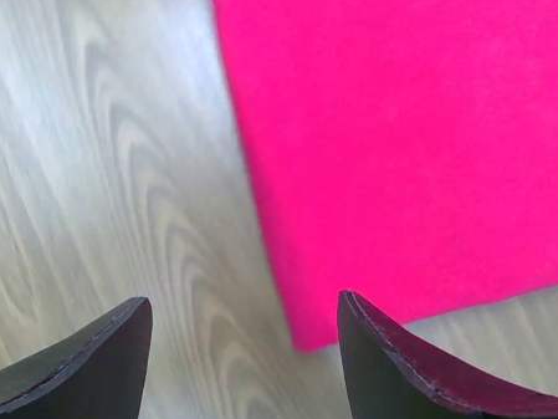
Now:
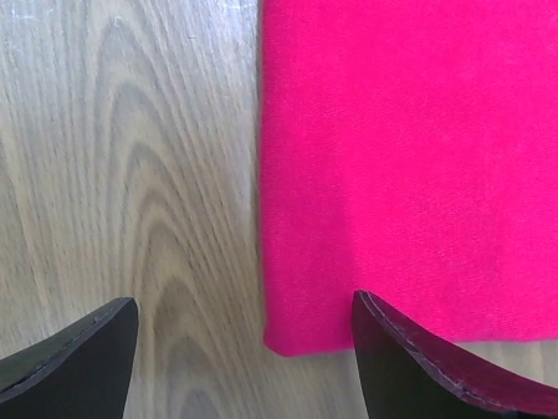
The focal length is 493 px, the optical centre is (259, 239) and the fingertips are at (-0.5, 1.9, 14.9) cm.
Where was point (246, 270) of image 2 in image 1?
[269, 296]
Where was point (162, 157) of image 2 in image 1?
[188, 230]
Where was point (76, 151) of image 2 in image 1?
[128, 241]
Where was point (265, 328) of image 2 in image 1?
[291, 336]
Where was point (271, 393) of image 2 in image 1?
[313, 390]
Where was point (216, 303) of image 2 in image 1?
[253, 328]
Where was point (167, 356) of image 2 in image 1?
[225, 377]
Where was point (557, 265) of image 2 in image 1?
[503, 235]
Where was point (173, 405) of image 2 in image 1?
[239, 416]
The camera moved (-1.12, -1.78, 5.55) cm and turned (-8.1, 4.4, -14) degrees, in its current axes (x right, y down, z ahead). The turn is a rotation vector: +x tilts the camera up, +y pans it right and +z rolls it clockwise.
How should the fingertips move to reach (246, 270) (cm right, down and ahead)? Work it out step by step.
Match in image 1: (269, 296)
Lens distortion: small
Corrected for the turn = (269, 296) rotated by (8.1, -4.4, 14) degrees = (226, 223)
Disparity in y = 223 - 270 = -47 px
Pixels from centre = 223 - 239 = -16 px
Depth = (focal length * move down - pixels from centre * move ahead) / disparity = (493 * (-1.78) - (-16) * 5.55) / (-47) = (-877.54 - (-88.8)) / (-47) = -788.74 / (-47) = 16.8 cm
Right of the camera = (x - centre x) * depth / focal length = (246 - 259) * 16.8 / 493 = -0.4 cm
Down from the camera = (y - centre y) * depth / focal length = (270 - 239) * 16.8 / 493 = 1.1 cm
Offset = (right, down, depth) - fingertips = (-0.4, 1.1, 16.8) - (-0.5, 1.9, 14.9) = (0.1, -0.8, 1.9) cm
Between the fingers? no
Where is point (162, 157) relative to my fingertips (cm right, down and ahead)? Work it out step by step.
Match in image 1: (188, 230)
Lens distortion: small
Corrected for the turn = (188, 230) rotated by (8.1, -4.4, 14) degrees = (161, 137)
Disparity in y = 137 - 157 = -20 px
Pixels from centre = 137 - 239 = -102 px
Depth = (focal length * move down - pixels from centre * move ahead) / disparity = (493 * (-1.78) - (-102) * 5.55) / (-20) = (-877.54 - (-566.1)) / (-20) = -311.44 / (-20) = 15.6 cm
Right of the camera = (x - centre x) * depth / focal length = (162 - 259) * 15.6 / 493 = -3.1 cm
Down from the camera = (y - centre y) * depth / focal length = (157 - 239) * 15.6 / 493 = -2.6 cm
Offset = (right, down, depth) - fingertips = (-3.1, -2.6, 15.6) - (-0.5, 1.9, 14.9) = (-2.6, -4.5, 0.7) cm
Between the fingers? no
